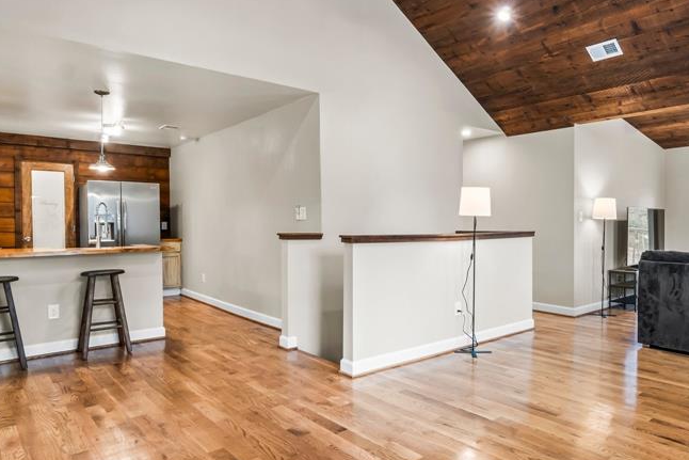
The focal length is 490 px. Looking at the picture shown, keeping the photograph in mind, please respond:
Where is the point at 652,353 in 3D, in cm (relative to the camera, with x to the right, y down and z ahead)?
(277, 112, 399)

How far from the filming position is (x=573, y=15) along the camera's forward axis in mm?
4225

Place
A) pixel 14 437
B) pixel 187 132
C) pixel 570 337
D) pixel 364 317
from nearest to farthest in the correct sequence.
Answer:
pixel 14 437 → pixel 364 317 → pixel 570 337 → pixel 187 132

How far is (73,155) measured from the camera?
8062 mm

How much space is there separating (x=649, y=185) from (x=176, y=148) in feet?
25.2

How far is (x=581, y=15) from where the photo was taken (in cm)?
419

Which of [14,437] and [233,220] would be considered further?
[233,220]

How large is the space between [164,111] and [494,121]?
13.1ft

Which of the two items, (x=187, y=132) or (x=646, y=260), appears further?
(x=187, y=132)

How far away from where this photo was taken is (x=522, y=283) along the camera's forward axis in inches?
195

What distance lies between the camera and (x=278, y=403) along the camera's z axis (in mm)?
3278

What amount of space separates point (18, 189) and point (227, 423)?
6268 mm

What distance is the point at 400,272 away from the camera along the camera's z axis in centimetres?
399

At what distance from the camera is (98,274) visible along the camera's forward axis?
15.8ft

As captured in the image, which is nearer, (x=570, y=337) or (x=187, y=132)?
(x=570, y=337)

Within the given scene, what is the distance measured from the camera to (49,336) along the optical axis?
484 cm

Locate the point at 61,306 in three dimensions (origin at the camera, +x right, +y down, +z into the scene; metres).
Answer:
(-2.53, 0.71, 4.90)

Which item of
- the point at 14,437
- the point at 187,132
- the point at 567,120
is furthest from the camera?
the point at 187,132

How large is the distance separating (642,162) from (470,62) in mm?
3718

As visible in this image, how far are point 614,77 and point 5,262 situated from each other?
5.95 metres

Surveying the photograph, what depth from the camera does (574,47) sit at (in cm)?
456

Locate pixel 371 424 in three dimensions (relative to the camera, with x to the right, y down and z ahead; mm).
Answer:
(173, 1146, 2864)

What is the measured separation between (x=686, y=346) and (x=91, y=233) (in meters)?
7.76
